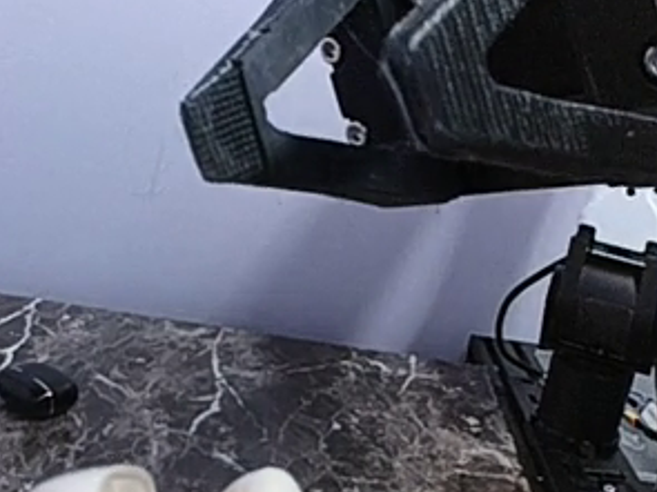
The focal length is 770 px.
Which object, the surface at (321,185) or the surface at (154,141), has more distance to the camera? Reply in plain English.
The surface at (154,141) sits farther back.
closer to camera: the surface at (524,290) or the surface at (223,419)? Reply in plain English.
That would be the surface at (223,419).
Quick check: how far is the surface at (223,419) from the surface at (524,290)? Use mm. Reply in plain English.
My estimate is 360 mm.
